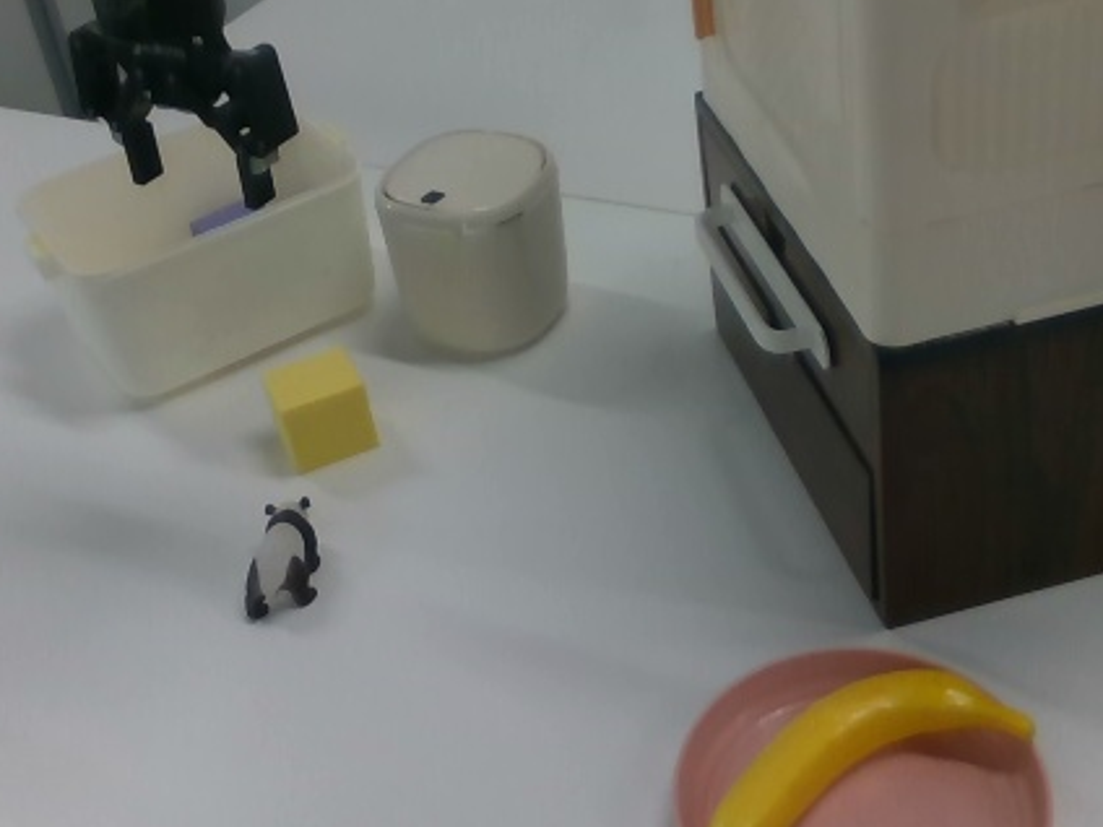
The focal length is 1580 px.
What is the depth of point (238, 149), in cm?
94.3
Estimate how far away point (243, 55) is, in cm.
91.1
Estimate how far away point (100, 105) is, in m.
0.990
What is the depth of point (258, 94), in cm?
91.8
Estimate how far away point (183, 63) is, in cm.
93.2
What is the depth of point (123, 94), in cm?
96.3
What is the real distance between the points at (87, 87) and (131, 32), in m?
0.097
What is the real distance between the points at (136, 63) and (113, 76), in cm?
5.8
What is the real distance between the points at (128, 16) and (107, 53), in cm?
8.0
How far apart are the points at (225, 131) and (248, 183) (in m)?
0.036
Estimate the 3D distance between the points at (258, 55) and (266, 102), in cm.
2.8
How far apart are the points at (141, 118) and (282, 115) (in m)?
0.117
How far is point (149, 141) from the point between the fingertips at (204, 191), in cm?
5.1
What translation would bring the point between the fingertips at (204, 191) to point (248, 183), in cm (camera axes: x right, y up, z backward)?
3.6, 0.2, 4.0
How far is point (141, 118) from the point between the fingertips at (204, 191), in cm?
6.1
